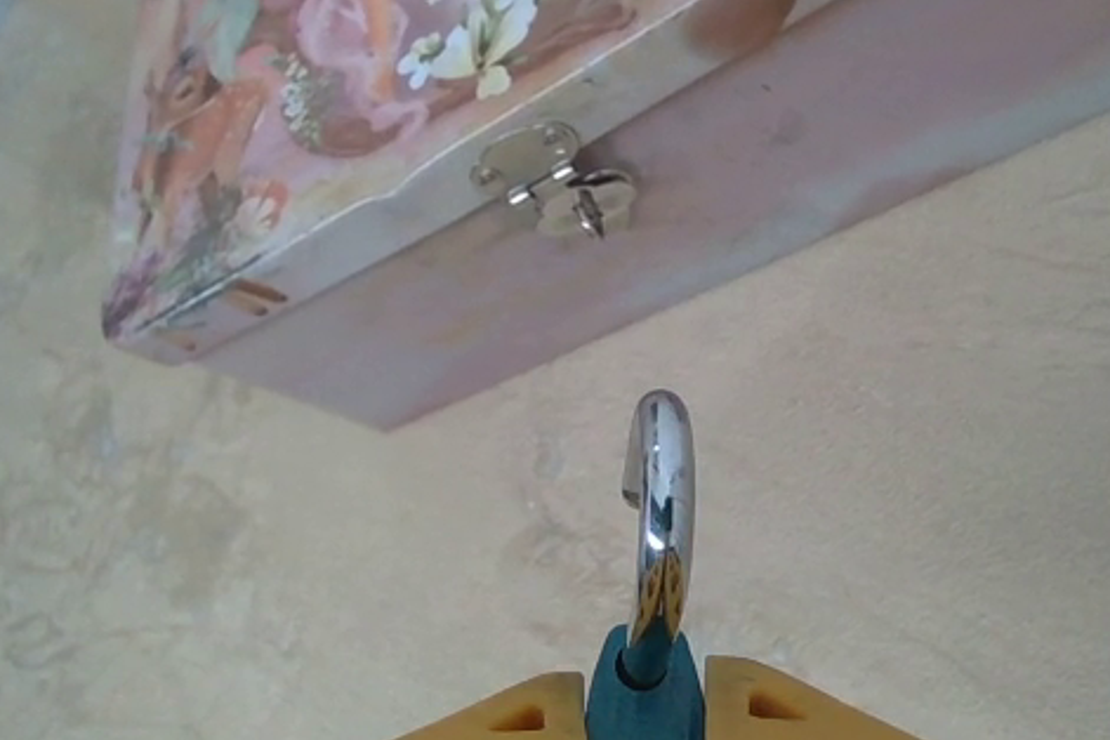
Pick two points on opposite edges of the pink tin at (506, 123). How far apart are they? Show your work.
Physical size ≈ 23.6 cm
Opposite edges: (126, 123), (1071, 123)
Size in the image = 1071 − 126 = 945 px
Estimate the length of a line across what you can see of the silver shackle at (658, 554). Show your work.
Physical size ≈ 2.7 cm
Opposite edges: (658, 392), (658, 679)
Size in the image = 679 − 392 = 287 px
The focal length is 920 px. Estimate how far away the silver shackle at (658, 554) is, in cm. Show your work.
Distance from the camera = focal length × physical size / size in the image = 920 × 2.7 / 287 = 8.7 cm
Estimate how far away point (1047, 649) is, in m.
0.17
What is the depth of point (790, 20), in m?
0.16
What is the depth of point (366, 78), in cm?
19.6
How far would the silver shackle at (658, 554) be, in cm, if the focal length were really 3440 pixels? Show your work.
Distance from the camera = focal length × physical size / size in the image = 3440 × 2.7 / 287 = 32.4 cm
